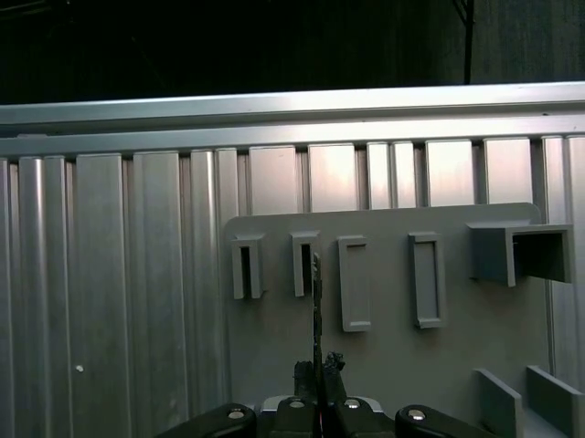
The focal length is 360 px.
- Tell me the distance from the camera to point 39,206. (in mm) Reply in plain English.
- The picture puts point 39,206 at a depth of 243 mm.
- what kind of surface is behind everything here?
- It's a ridged, silvery metal surface with long parallel grooves.
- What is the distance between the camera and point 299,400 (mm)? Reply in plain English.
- From the lens, point 299,400 is about 118 mm away.
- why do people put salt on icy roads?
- Salt lowers the freezing point of water, so the ice melts.
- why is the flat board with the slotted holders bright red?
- It isn't red, it's grey.
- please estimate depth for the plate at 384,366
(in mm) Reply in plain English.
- The range from the camera to the plate at 384,366 is 234 mm.
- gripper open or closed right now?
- It looks closed, with the black fingers together in the middle.
